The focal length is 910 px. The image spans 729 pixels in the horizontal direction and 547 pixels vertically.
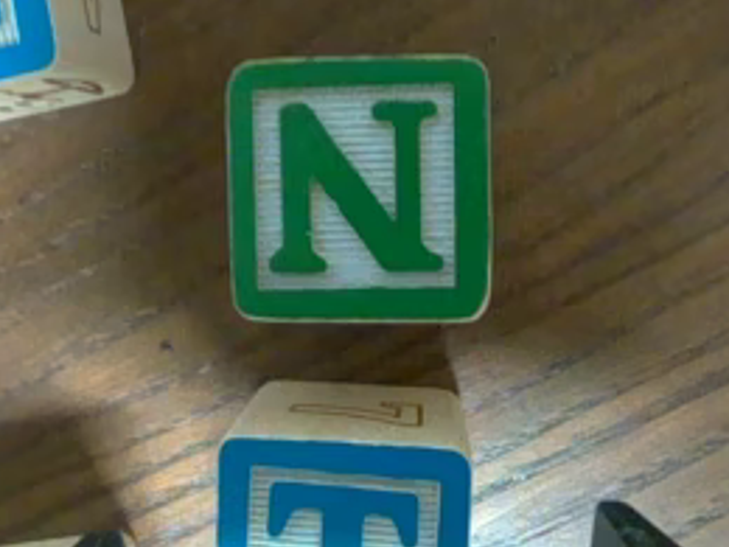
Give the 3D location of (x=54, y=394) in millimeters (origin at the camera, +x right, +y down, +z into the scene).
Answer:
(-48, 19, 140)

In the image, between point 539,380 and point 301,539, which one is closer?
point 301,539

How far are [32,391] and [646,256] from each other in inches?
3.74

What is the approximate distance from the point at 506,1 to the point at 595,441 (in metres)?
0.066

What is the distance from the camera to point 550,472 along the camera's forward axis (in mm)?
136

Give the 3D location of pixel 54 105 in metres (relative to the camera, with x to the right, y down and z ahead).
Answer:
(-0.045, -0.025, 0.132)

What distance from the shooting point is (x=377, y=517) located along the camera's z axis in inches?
4.20

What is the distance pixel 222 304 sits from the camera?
13.7 cm

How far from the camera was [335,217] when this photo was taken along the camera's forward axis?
0.104m

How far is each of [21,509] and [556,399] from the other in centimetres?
8.5

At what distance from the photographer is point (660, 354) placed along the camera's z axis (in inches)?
5.27

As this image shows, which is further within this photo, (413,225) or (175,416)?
(175,416)

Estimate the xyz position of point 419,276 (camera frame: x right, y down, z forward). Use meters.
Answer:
(0.006, 0.000, 0.103)

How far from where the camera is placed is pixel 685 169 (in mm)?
131

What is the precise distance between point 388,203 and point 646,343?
5.2cm

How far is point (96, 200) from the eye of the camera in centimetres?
13.7

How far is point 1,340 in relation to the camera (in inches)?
5.49

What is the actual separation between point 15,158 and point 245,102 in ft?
0.170

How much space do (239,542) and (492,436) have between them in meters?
0.045

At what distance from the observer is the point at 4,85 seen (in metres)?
0.109

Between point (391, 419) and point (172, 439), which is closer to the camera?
point (391, 419)
